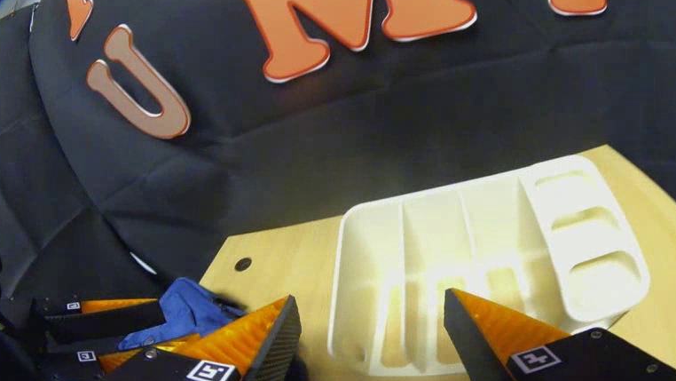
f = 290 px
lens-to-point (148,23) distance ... 38.3 centimeters
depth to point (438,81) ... 42.2 centimeters
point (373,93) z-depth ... 45.8 centimeters
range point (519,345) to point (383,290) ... 38.8 centimeters
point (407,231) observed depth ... 39.9 centimeters
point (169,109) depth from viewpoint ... 50.5 centimeters
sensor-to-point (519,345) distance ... 7.4 centimeters
